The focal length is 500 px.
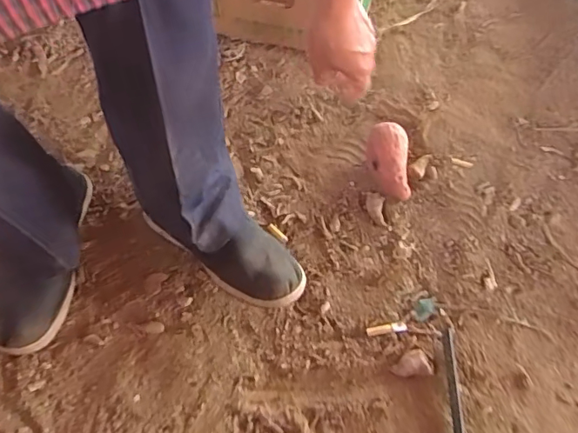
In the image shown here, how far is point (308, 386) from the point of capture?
0.601 m

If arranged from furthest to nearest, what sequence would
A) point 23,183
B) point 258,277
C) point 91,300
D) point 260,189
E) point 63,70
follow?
point 63,70
point 260,189
point 91,300
point 258,277
point 23,183

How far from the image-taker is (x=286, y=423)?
22.69 inches

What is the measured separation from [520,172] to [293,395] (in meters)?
0.467

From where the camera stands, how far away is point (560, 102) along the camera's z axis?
32.09 inches

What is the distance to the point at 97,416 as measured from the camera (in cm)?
57.9

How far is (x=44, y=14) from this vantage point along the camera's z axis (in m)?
0.355

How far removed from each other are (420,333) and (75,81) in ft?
2.241

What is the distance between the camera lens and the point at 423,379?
59.5 cm

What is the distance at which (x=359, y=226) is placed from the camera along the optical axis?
714 millimetres

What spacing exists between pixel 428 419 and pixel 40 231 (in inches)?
18.75

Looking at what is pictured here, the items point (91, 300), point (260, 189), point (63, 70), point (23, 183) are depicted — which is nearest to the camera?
point (23, 183)

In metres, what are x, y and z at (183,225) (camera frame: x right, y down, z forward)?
(-0.120, 0.010, 0.568)

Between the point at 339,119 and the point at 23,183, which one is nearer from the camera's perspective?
the point at 23,183

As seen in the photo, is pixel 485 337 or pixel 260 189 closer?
pixel 485 337

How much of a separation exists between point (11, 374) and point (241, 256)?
0.309m

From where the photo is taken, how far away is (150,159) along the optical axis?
51.6cm

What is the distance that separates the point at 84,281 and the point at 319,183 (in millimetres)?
357

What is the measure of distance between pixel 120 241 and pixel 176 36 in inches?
13.91

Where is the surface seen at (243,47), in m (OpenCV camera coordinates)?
(-0.078, -0.290, 0.861)

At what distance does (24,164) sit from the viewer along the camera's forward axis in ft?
1.742

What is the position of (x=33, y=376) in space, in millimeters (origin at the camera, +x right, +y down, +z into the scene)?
(-305, 191, 600)

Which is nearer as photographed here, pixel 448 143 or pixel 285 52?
pixel 448 143
